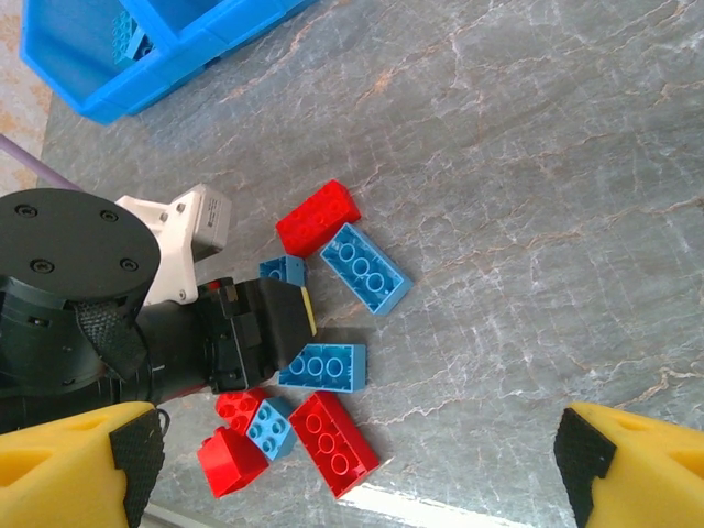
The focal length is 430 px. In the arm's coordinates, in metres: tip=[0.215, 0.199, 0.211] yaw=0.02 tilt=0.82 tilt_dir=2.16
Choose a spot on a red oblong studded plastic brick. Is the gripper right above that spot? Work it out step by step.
Red oblong studded plastic brick: pixel (235, 407)
Going straight down, the gripper lands at: (522, 377)
Gap right in the picture ≈ -0.215 m
Gap up in the picture ≈ -0.028 m
Picture right, in the arm's axes = (cos(yaw), sin(yaw)) = (cos(0.02), sin(0.02)) = (1.000, 0.020)
Picture up, in the arm's axes = (-sin(yaw), cos(yaw)) = (-0.020, 1.000)
Move = gap right × picture right + gap up × picture up = -0.215 × (1.000, 0.020) + (-0.028) × (-0.020, 1.000) = (-0.214, -0.032) m
Target = tip + move = (0.215, 0.199) + (-0.214, -0.032) = (0.001, 0.167) m
Distance to move = √((-0.214)² + (-0.032)²) = 0.216 m
Lined up (within 0.02 m)? 0.216 ≥ 0.02, so no
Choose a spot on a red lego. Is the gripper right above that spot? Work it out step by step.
Red lego: pixel (343, 457)
Going straight down, the gripper lands at: (522, 377)
Gap right in the picture ≈ -0.112 m
Gap up in the picture ≈ -0.053 m
Picture right, in the arm's axes = (cos(yaw), sin(yaw)) = (cos(0.02), sin(0.02)) = (1.000, 0.020)
Picture up, in the arm's axes = (-sin(yaw), cos(yaw)) = (-0.020, 1.000)
Move = gap right × picture right + gap up × picture up = -0.112 × (1.000, 0.020) + (-0.053) × (-0.020, 1.000) = (-0.111, -0.055) m
Target = tip + move = (0.215, 0.199) + (-0.111, -0.055) = (0.104, 0.144) m
Distance to move = √((-0.111)² + (-0.055)²) = 0.124 m
Lined up (within 0.02 m)? 0.124 ≥ 0.02, so no
